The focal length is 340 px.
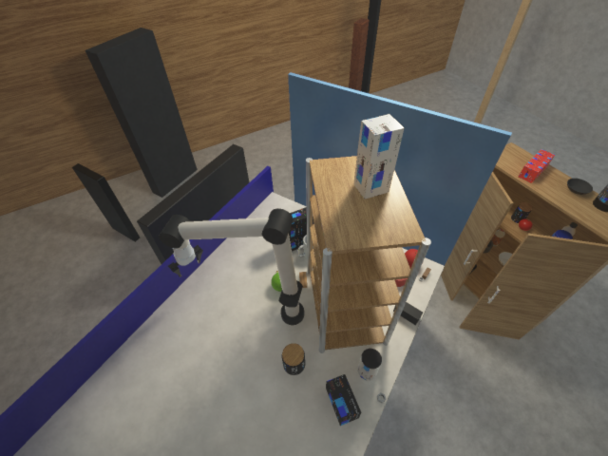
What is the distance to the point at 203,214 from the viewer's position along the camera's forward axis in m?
2.225

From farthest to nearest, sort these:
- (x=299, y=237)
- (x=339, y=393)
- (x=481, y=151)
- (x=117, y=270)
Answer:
(x=117, y=270), (x=299, y=237), (x=481, y=151), (x=339, y=393)

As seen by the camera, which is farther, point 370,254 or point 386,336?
point 386,336

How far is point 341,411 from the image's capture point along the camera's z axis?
3.418 feet

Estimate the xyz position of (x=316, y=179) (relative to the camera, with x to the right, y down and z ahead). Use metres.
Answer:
(0.036, -0.137, 0.962)

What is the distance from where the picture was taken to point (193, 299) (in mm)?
1386

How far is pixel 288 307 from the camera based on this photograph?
1240 millimetres

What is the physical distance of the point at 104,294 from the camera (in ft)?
8.020

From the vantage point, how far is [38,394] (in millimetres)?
1036

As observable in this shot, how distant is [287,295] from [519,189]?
65.42 inches

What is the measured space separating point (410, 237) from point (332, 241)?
0.187m

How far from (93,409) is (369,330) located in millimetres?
968

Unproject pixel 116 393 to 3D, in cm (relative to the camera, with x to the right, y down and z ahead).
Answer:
(-63.2, 55.8, 115.6)

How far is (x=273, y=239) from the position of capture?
93.8cm

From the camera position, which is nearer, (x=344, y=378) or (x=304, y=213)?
(x=344, y=378)

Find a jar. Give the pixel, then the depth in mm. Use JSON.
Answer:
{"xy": [294, 359], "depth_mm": 1121}

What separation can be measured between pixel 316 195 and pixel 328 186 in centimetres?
4.6

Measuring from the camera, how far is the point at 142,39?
236.0 centimetres

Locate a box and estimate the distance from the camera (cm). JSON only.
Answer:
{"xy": [343, 400], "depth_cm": 106.3}
